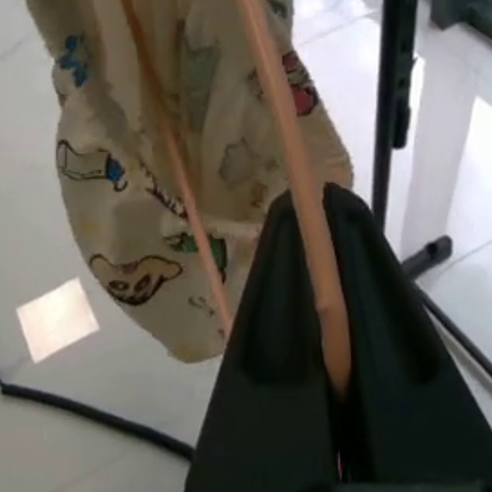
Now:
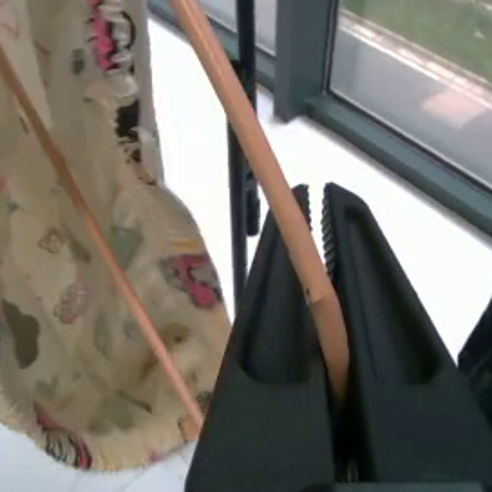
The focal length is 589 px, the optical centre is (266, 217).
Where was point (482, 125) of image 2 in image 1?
out of view
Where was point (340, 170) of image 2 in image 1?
out of view
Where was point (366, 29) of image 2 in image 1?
out of view
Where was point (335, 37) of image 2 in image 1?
out of view
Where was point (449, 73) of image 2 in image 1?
out of view
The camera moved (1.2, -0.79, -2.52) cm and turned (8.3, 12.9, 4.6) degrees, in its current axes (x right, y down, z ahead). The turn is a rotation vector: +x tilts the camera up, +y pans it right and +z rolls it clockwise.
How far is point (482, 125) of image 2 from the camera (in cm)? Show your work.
Same point in image 1: out of view, so can't triangulate
Estimated depth ≈ 154.7 cm
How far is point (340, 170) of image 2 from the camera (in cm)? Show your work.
Same point in image 1: out of view, so can't triangulate
Estimated depth ≈ 181.2 cm
